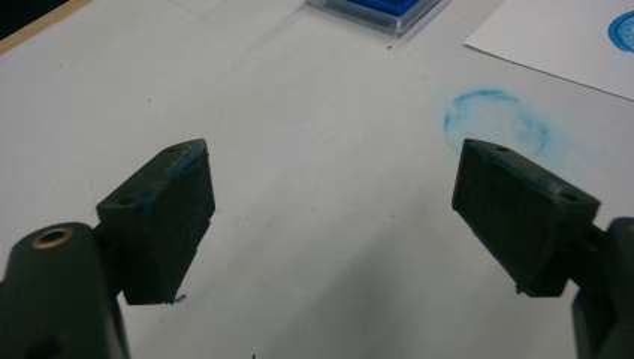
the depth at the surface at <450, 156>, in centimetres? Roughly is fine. Depth: 16 centimetres.
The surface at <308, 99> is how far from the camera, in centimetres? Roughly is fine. Its depth is about 20 centimetres.
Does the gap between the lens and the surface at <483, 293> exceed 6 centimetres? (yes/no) Yes
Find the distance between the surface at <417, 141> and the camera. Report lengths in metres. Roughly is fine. Roughly 0.16 metres.
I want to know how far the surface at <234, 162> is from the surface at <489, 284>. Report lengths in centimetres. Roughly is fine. Best guess: 14 centimetres.
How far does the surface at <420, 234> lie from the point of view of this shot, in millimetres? 140 millimetres.
